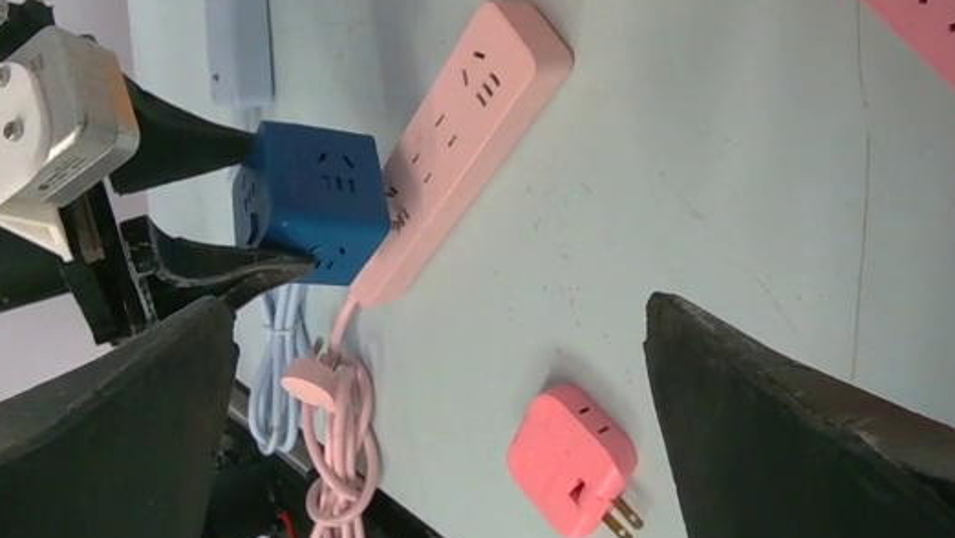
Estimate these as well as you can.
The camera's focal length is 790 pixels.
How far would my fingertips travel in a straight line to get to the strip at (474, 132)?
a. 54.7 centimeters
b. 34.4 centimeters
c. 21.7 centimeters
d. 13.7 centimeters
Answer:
c.
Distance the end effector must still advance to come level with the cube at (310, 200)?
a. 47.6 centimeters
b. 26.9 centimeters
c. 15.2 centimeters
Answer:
c.
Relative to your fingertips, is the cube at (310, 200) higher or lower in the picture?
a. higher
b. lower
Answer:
a.
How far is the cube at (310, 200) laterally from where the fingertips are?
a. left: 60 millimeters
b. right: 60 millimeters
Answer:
a.
